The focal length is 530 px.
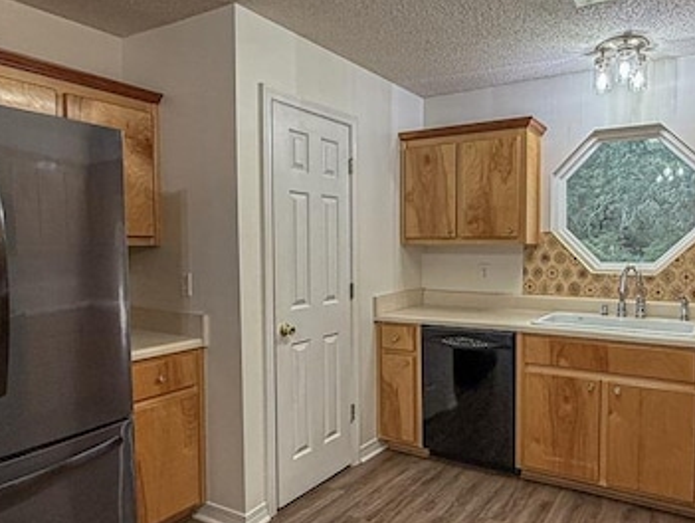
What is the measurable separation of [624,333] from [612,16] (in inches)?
60.9

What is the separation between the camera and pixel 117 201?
2.11 metres

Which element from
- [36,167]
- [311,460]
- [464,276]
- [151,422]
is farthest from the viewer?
[464,276]

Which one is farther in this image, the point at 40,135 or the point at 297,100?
the point at 297,100

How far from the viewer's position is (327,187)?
3.06 meters

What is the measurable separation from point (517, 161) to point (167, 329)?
2217 millimetres

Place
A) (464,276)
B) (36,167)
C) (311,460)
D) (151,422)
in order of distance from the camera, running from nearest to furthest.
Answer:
1. (36,167)
2. (151,422)
3. (311,460)
4. (464,276)

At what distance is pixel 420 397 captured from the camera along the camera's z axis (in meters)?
3.27

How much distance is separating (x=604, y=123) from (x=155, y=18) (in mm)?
2572

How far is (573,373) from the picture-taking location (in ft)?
8.78

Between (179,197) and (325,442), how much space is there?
154 cm

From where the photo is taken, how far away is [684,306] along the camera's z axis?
9.11 feet

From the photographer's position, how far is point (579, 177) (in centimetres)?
333

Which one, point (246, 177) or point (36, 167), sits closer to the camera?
point (36, 167)

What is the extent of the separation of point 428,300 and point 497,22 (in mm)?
2028

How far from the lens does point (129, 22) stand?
2796mm

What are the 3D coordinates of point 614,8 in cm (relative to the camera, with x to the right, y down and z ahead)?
(124, -116, 228)

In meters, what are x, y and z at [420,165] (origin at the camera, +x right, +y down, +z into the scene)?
(0.53, -0.66, 3.60)

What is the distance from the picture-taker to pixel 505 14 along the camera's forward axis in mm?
2434

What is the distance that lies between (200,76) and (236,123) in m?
0.33

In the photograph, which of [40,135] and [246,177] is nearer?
[40,135]

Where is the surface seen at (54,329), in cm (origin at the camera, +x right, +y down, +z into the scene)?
(-93, 23, 190)

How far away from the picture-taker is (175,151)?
9.14 feet
